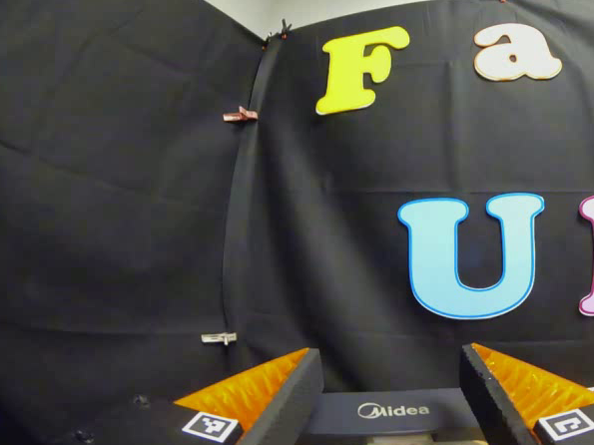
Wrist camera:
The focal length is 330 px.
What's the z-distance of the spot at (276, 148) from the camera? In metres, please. 0.930 metres
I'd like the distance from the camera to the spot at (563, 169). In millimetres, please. 484 millimetres
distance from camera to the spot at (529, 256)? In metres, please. 0.517 metres
